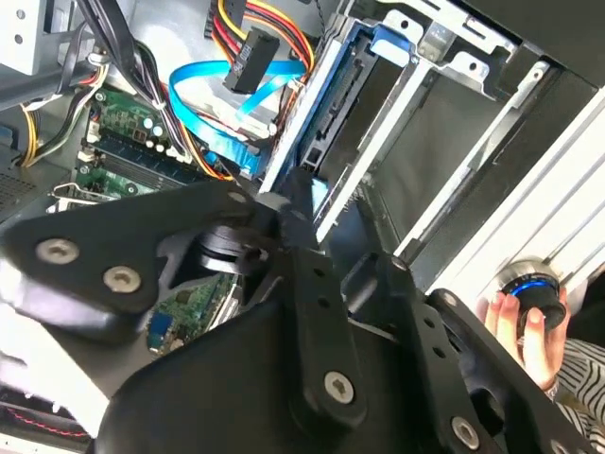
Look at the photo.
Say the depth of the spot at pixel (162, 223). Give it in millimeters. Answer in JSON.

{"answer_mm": 86}

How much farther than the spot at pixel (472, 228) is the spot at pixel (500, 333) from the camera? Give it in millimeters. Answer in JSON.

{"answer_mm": 206}

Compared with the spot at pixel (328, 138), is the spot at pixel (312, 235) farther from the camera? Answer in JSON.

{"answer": false}

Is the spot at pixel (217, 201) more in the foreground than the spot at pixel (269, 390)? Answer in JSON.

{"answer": false}

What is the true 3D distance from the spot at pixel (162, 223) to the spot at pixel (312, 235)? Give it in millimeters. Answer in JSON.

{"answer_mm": 43}

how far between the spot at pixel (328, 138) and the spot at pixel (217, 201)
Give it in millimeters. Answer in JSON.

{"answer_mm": 97}

